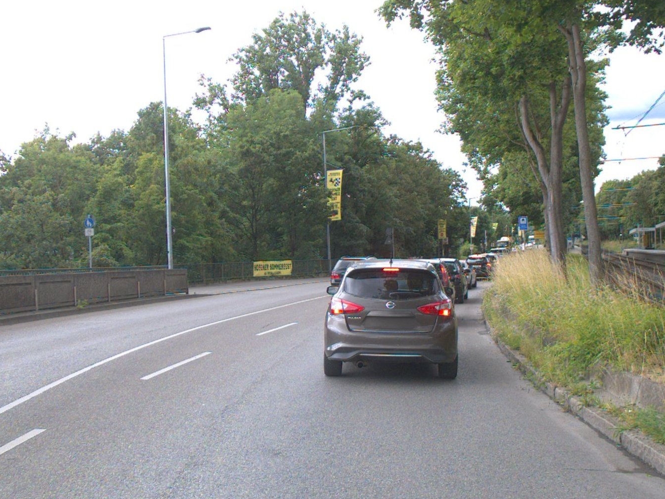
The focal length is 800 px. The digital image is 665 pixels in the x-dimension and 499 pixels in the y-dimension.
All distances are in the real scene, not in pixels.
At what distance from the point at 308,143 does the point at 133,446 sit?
5341cm

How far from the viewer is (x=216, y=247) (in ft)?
160

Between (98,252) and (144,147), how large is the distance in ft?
43.0

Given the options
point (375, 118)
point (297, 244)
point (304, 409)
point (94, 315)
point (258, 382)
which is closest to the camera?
point (304, 409)

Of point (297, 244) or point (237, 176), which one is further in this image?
point (297, 244)

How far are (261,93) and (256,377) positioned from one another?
63736mm

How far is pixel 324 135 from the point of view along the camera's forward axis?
64.8m

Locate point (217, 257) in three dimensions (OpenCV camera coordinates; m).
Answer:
(-7.85, 0.54, 54.60)

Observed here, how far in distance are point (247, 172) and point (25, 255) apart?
2028 cm

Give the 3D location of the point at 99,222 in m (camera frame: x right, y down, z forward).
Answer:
(-11.79, -1.28, 40.37)

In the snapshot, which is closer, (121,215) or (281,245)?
(121,215)

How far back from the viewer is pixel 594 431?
7410 mm

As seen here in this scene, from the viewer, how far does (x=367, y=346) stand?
32.9 feet

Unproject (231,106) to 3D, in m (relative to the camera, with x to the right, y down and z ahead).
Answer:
(-9.10, -12.24, 72.15)

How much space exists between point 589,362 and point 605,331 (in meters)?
0.40

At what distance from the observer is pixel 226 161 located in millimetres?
64158

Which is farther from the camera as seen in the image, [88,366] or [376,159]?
[376,159]

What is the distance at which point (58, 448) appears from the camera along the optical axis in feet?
21.4

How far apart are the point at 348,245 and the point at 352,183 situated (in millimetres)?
4871

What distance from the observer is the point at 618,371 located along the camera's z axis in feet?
27.8

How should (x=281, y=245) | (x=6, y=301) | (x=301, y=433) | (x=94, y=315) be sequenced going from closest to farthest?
1. (x=301, y=433)
2. (x=6, y=301)
3. (x=94, y=315)
4. (x=281, y=245)

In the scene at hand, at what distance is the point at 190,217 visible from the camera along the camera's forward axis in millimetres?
44888

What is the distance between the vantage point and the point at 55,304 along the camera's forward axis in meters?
21.3
